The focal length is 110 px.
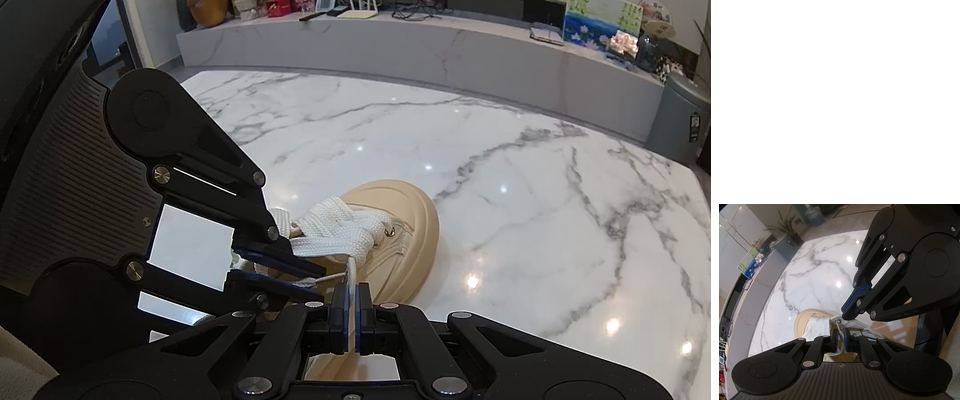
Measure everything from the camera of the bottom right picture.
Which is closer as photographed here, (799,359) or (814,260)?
(799,359)

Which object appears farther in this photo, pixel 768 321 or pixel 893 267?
pixel 768 321

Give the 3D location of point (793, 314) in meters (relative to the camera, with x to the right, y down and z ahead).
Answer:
(-0.154, 0.032, 0.335)

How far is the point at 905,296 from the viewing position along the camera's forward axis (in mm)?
67

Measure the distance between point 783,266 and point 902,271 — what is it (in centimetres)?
162.0

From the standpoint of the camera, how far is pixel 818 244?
18.87 inches

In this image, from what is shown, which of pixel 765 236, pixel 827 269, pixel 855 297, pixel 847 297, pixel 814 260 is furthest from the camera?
pixel 765 236

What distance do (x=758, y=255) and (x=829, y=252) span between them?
1381mm

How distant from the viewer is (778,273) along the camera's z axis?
4.339ft

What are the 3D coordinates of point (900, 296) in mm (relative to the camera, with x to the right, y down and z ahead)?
(40, -6, 68)

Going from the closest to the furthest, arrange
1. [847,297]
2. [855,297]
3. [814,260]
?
[855,297], [847,297], [814,260]

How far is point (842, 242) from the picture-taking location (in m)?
0.406

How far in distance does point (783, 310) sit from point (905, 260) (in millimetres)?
397

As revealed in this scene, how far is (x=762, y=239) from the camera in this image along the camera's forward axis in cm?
110.7

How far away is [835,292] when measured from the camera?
1.000ft

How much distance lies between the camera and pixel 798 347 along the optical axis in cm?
7.8

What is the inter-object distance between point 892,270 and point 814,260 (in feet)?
1.346

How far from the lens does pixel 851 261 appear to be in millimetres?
335

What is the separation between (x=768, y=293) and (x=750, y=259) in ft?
1.917

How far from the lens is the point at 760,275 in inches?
43.65

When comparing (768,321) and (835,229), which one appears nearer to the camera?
(768,321)

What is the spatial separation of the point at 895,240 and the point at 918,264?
3.3 cm

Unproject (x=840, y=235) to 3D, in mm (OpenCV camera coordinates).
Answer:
(-4, -313, 445)
